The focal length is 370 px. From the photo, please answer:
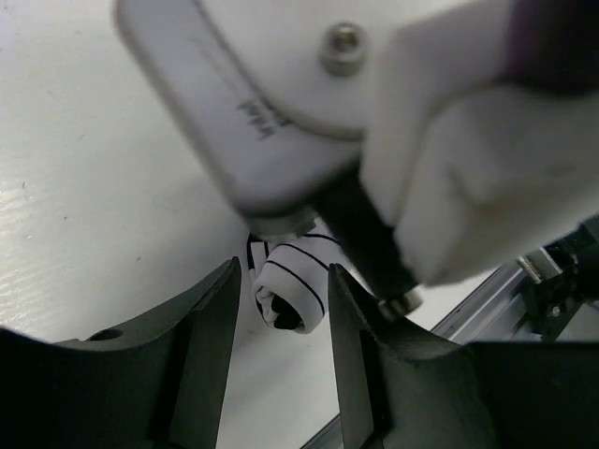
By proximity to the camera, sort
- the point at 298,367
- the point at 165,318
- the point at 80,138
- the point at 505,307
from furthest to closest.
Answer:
the point at 505,307, the point at 298,367, the point at 80,138, the point at 165,318

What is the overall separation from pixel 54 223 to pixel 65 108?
0.165 ft

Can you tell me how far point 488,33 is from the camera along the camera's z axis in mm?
37

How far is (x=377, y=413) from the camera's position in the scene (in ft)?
0.198

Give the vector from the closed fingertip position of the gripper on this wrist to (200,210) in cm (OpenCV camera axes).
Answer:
(-4.4, -2.6, 3.9)

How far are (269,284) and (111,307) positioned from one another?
0.071 m

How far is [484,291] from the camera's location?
312mm

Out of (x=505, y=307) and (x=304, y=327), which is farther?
(x=505, y=307)

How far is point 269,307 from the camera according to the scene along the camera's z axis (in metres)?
0.181

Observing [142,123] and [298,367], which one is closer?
[142,123]

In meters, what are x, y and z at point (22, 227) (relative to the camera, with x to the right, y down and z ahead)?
(-0.113, 0.000, 0.149)

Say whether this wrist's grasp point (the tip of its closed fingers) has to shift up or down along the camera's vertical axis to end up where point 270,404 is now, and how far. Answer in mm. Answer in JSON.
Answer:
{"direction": "down", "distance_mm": 81}

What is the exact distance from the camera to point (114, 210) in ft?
0.548

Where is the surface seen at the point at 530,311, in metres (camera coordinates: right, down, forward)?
(0.220, 0.081, 0.344)

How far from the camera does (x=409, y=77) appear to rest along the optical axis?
38 mm

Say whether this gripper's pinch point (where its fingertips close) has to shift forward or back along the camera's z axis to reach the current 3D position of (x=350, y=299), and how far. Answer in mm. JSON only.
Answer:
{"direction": "back", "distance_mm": 48}

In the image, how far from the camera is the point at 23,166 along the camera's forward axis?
15.0 cm

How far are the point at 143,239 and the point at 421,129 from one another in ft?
0.527

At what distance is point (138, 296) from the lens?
170 millimetres

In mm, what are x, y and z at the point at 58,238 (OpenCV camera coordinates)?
(-102, 5, 155)

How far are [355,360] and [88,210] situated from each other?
13.8cm

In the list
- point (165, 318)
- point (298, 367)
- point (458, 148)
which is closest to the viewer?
point (458, 148)

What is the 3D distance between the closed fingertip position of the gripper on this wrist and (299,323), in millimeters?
43

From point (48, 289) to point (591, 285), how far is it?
0.445 m

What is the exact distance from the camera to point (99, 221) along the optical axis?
16.3cm

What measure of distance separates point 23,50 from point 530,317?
1.373ft

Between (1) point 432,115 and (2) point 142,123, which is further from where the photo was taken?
(2) point 142,123
